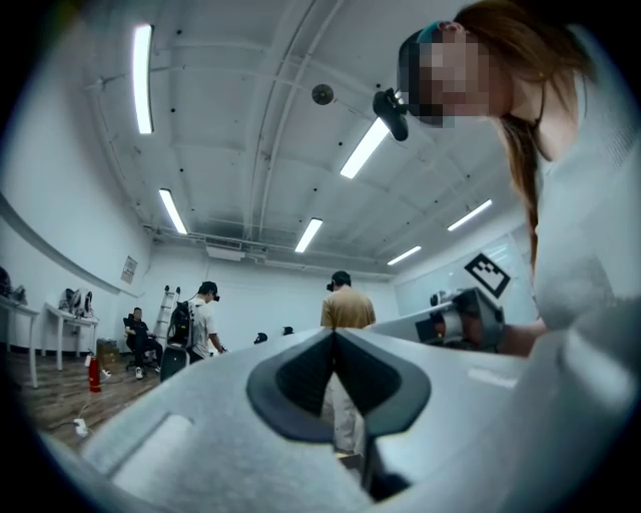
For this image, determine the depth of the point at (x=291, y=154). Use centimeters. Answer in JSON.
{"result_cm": 203.3}
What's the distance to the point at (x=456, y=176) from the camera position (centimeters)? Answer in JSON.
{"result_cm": 238.1}
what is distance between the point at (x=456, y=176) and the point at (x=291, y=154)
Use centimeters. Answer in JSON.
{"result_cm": 329.8}
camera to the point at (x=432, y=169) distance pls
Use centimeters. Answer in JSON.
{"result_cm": 231.8}
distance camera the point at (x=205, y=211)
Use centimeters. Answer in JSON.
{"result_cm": 259.8}
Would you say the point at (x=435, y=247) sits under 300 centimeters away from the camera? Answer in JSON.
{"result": false}
